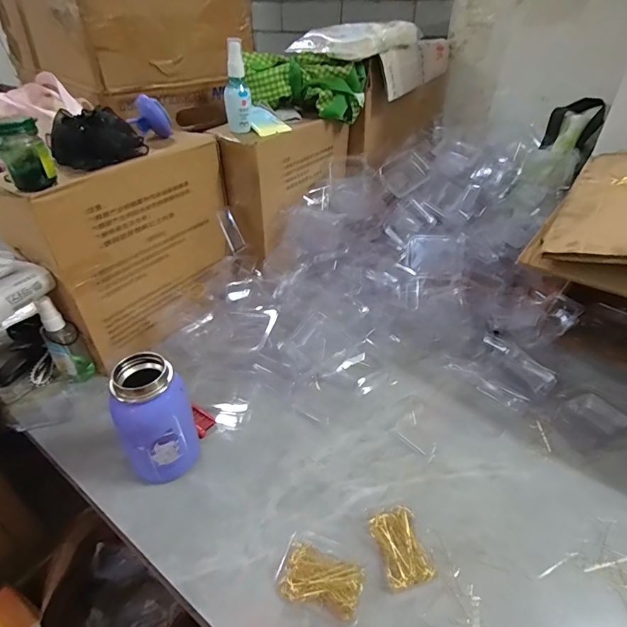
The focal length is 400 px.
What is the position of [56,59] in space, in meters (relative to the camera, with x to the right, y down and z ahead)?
(-0.510, -0.503, 0.794)

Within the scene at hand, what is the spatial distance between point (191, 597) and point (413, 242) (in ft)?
1.975

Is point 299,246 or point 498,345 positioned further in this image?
point 299,246

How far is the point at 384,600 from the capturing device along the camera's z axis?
36.2 cm

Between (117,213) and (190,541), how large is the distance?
0.400 metres

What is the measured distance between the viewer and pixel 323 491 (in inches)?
17.63

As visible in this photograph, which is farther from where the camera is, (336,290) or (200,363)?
(336,290)

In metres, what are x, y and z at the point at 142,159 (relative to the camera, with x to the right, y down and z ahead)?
(-0.226, -0.204, 0.530)

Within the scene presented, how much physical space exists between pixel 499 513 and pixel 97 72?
2.830ft

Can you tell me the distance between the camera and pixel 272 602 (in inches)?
14.20

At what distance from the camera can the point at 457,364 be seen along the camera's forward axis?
0.595 m

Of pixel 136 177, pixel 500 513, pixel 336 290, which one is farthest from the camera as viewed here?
pixel 336 290

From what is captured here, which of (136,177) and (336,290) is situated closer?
(136,177)

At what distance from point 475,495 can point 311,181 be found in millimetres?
571

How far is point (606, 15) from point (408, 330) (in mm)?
687

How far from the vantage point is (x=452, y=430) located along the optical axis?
517mm

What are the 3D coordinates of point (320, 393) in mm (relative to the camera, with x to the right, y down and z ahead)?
(9, 110, 550)

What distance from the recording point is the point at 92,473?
47.1cm

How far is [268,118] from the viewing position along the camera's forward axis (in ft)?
2.175

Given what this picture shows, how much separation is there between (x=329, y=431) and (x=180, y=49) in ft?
2.403

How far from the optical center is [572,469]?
46.9 centimetres

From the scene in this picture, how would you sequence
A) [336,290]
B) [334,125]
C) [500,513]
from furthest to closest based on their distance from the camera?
[334,125]
[336,290]
[500,513]

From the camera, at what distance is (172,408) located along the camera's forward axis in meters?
0.407
